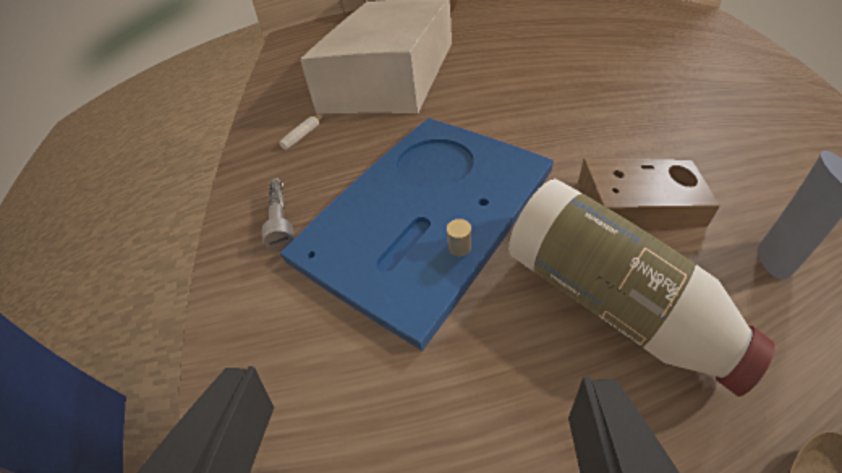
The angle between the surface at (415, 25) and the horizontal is 1°.
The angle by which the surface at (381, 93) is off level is 90°.
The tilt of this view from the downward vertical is 41°.
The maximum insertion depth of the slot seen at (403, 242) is 4 millimeters.
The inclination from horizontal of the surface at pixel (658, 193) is 0°.
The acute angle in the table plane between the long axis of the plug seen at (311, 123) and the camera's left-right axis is 56°.
